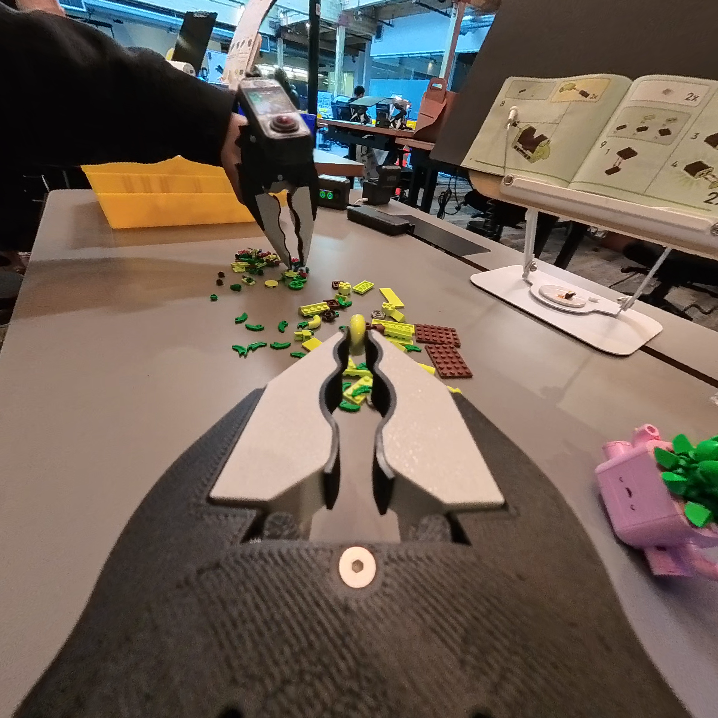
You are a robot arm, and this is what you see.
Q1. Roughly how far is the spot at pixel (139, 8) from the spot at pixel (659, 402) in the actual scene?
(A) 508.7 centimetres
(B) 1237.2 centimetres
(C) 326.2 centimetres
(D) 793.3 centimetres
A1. D

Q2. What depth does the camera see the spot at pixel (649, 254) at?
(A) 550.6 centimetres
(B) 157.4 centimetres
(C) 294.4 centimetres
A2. B

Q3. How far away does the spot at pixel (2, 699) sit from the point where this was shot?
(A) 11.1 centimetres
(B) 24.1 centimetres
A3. A

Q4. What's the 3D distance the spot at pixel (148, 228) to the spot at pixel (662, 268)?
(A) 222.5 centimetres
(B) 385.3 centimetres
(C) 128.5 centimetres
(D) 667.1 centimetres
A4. A

